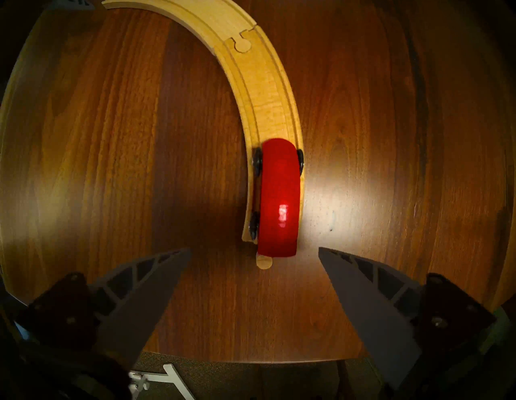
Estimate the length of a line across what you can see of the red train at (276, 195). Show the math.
Actual span: about 7.5 cm
Edge pixels: (273, 257), (279, 138)
Span in the image = sqrt((279 - 273)^2 + (257 - 138)^2) = 119 px
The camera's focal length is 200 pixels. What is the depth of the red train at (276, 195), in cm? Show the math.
Depth = focal length * actual span / span in the image = 200 * 7.5 / 119 = 12.6 cm
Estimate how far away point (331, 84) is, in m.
0.143
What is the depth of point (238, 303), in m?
0.154
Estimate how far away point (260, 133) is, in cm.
13.4
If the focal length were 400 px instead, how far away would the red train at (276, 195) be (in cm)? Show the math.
Depth = focal length * actual span / span in the image = 400 * 7.5 / 119 = 25.2 cm
